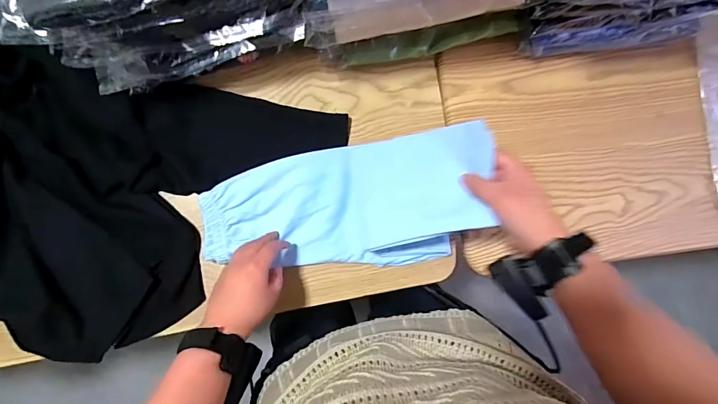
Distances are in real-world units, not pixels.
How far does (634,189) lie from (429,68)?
351 millimetres

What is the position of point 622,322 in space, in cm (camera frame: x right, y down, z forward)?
(23.3, 10.6, 34.5)

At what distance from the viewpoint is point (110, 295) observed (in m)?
0.55

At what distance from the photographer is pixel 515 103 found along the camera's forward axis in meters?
0.58

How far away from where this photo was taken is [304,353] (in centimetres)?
43.2

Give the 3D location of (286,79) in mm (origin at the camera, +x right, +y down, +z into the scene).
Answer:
(-107, -180, 575)

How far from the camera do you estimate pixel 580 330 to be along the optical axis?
1.228 ft

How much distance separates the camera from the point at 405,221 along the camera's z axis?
550 millimetres

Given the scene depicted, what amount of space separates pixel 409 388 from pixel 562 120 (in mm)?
487

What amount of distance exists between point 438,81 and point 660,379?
0.44 meters

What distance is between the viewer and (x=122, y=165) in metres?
0.55

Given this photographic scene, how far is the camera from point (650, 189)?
0.57 metres

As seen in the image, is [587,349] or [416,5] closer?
[587,349]

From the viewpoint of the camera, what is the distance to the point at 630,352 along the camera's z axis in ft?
1.11

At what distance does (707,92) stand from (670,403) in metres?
0.52

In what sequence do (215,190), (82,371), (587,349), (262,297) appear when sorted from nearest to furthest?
(587,349)
(262,297)
(215,190)
(82,371)

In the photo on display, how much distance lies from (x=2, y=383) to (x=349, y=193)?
4.877ft

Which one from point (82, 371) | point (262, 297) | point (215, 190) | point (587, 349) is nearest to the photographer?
point (587, 349)

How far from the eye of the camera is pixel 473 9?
471 millimetres

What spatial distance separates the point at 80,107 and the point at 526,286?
609 millimetres

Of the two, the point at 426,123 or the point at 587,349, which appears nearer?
the point at 587,349

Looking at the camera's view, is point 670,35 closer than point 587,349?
No

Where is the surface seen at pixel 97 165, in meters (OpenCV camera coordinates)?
(-0.366, -0.051, 0.547)
